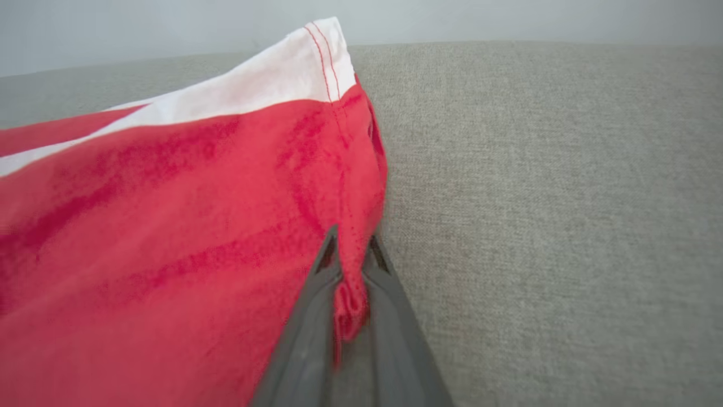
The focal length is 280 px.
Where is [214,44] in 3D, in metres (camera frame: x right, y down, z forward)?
(-0.198, -0.242, 0.364)

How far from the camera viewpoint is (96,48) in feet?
1.286

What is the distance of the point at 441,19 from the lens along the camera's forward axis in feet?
0.981

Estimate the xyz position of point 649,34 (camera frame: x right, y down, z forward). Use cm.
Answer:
(30.2, -20.0, 27.0)

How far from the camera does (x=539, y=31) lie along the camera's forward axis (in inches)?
11.42

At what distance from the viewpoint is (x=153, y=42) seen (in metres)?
0.373

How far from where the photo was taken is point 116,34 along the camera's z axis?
1.214 ft

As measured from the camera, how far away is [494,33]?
0.987ft

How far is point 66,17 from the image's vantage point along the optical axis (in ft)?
1.168

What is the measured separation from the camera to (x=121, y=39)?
14.76 inches

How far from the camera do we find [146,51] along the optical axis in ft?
1.268

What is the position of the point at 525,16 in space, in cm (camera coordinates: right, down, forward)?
(17.1, -21.8, 28.1)
